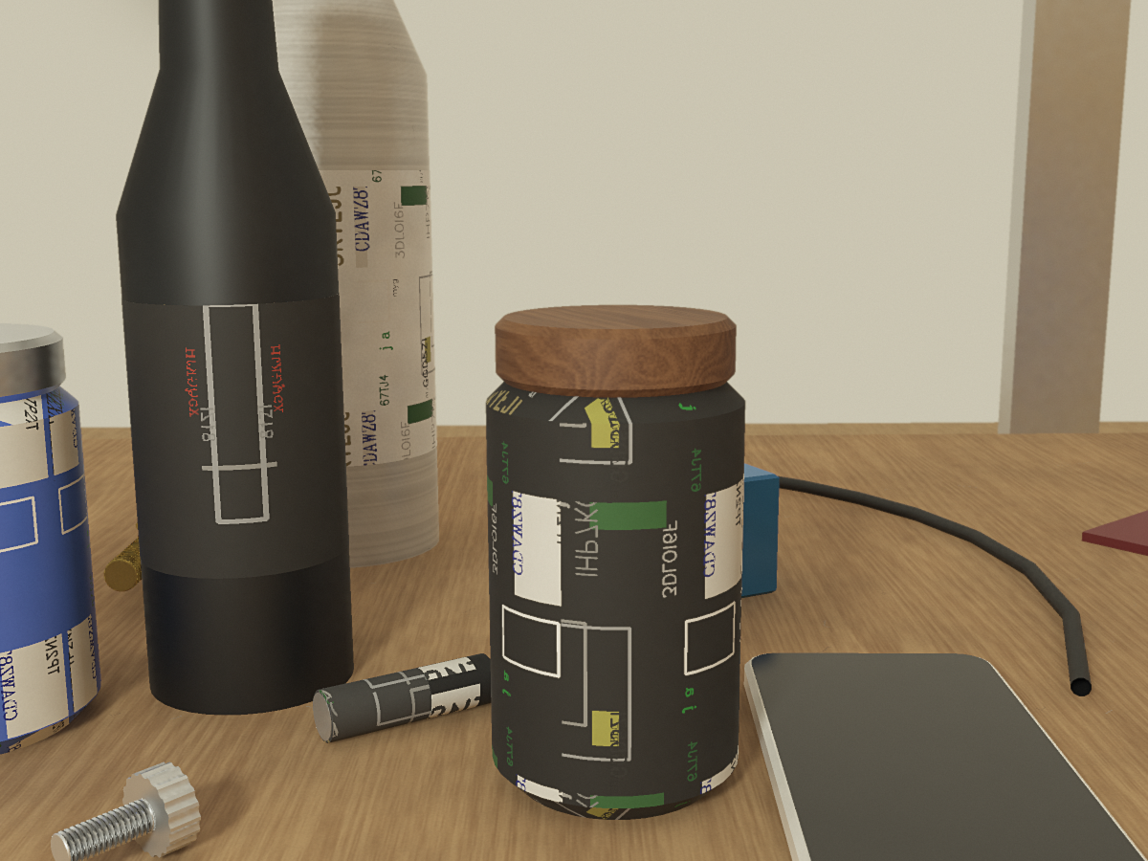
[request] What distance is the jar near (615,556) from the camera at, in mm? Spell it out.
[reply] Two hundred eighty-seven millimetres
[request] What distance is the bolt near (142,818) from the camera at, in mm? Spell it out.
[reply] Two hundred eighty-five millimetres
[request] What distance is point (827,803) from the camera at, in mm? Spell it out.
[reply] Two hundred ninety-six millimetres
[request] What distance is the battery near (402,697) from the camera at, in mm? Spell it out.
[reply] Three hundred fifty-two millimetres
[request] What distance is point (368,330) from the camera at, in mm? Spell it out.
[reply] Four hundred eighty-eight millimetres
[request] What distance is point (497,584) from the camera at, in mm? Spell it out.
[reply] Three hundred seven millimetres
[request] i need the depth for point (1066,106)
Give it in mm. Spell it out.
[reply] Three thousand one hundred twenty-one millimetres
[request] Let me know the depth of point (187,262). Give it in mm. Spell it out.
[reply] Three hundred forty-two millimetres
